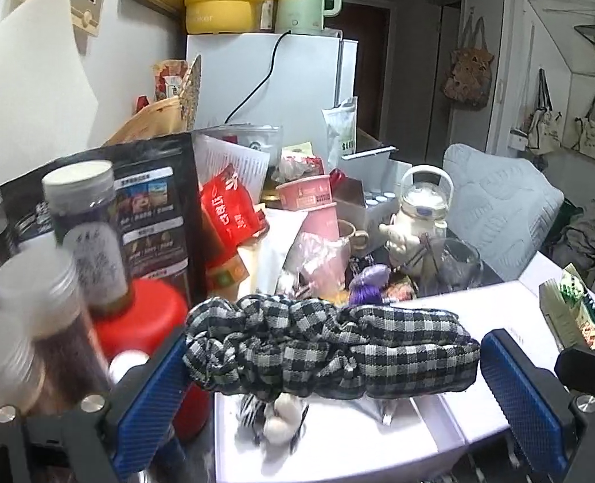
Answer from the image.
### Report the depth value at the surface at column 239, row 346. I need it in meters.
Around 0.096 meters

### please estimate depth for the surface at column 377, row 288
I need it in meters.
Around 0.465 meters

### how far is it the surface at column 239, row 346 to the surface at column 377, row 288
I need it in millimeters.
Around 390 millimeters

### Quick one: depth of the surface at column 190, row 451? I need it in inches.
Around 12.0 inches

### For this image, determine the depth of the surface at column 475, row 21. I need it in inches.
Around 72.7 inches

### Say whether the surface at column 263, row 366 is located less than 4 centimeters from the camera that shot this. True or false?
False

